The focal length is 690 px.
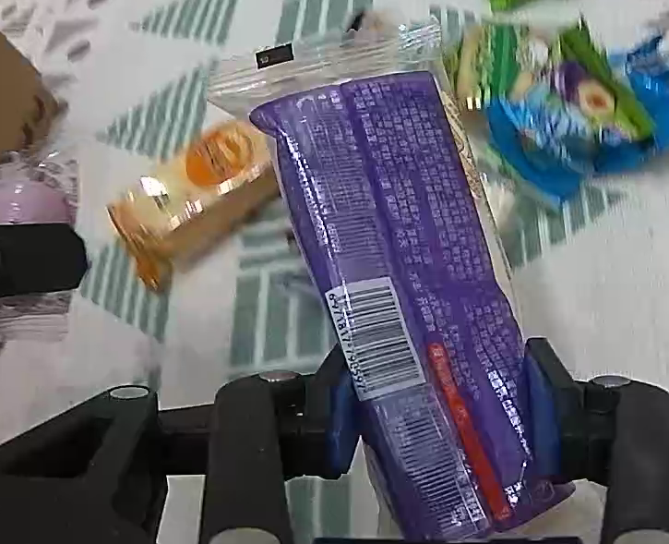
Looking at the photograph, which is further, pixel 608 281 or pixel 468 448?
pixel 608 281

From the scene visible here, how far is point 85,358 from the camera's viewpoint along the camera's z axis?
0.948 ft

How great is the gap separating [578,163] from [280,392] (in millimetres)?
176

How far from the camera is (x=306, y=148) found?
130 mm

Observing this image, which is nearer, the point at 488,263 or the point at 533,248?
the point at 488,263

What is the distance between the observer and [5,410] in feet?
0.960

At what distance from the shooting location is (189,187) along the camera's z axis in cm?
28.2

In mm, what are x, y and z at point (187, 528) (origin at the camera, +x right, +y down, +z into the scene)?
(-56, 94, 238)

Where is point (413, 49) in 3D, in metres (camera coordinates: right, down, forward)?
(0.017, -0.048, 0.144)

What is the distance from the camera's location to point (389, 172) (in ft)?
0.431

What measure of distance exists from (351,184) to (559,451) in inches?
2.46

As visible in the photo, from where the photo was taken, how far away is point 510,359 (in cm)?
12.4

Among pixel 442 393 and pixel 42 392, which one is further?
pixel 42 392

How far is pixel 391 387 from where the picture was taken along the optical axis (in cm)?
12.0

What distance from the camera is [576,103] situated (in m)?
0.223

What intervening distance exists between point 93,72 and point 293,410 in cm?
33.9

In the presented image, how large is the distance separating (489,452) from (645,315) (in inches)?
4.90

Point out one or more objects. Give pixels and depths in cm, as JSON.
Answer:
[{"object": "long purple snack bag", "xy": [391, 238], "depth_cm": 12.7}, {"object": "orange biscuit pack", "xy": [193, 192], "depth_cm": 28.0}, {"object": "blue wrapper", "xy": [576, 127], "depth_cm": 22.2}]
